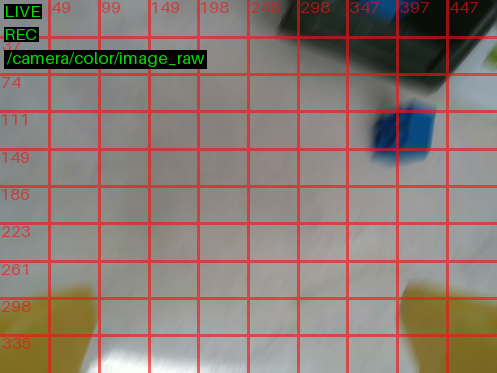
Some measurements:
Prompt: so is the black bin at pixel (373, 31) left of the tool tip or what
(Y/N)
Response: N

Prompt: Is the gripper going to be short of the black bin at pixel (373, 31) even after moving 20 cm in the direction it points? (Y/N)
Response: N

